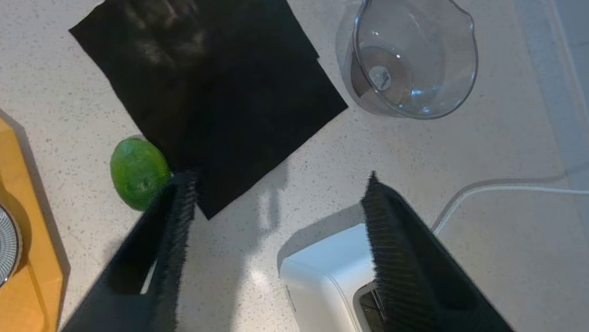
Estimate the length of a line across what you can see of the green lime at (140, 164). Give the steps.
Real span ≈ 6.2 cm
Endpoints: (119, 194), (154, 147)
Span in the image = √((154 − 119)² + (194 − 147)²) = 59 px
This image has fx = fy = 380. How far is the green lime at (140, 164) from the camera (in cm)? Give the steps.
Depth = focal length × real span ÷ span in the image = 380 × 6.2 ÷ 59 = 39.9 cm
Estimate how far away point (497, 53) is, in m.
0.580
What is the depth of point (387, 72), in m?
0.521
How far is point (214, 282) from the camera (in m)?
0.458
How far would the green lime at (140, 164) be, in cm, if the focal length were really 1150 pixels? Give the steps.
Depth = focal length × real span ÷ span in the image = 1150 × 6.2 ÷ 59 = 120.8 cm
